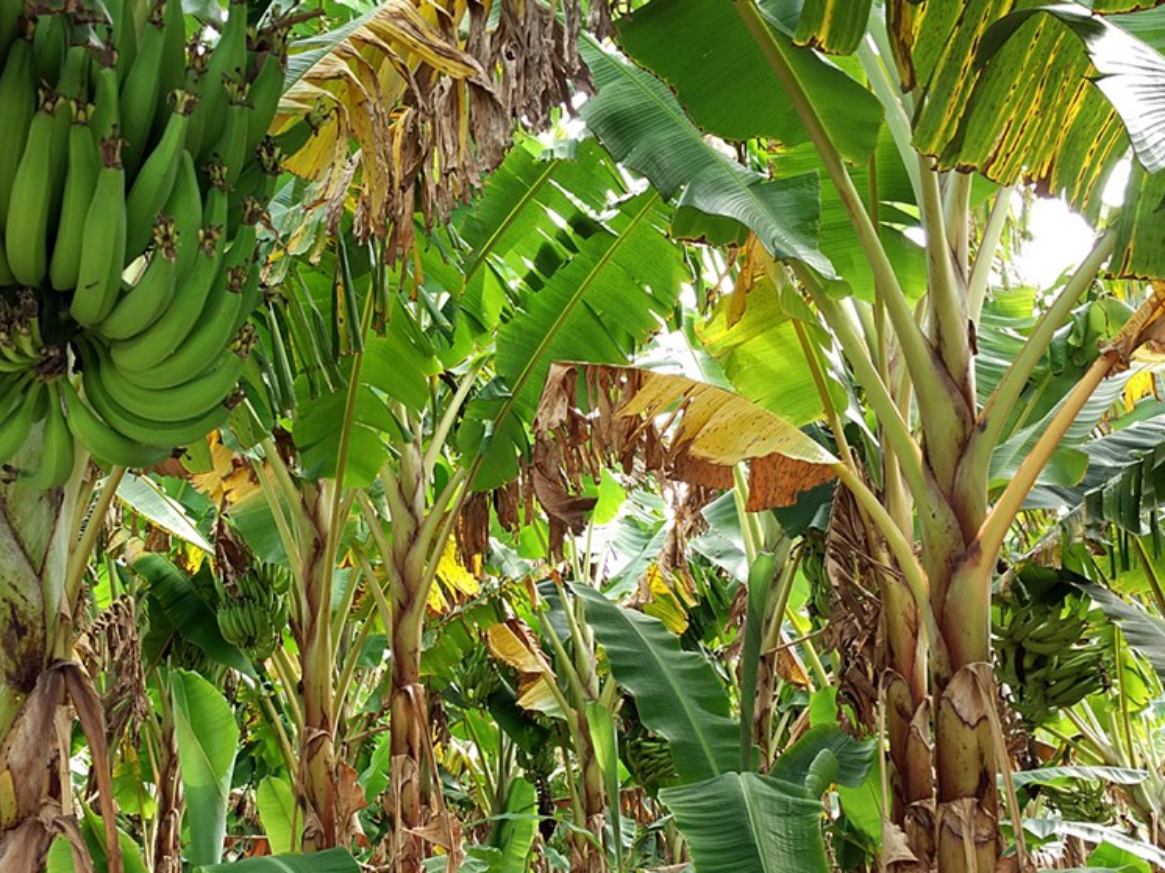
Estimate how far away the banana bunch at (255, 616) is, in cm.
367.2
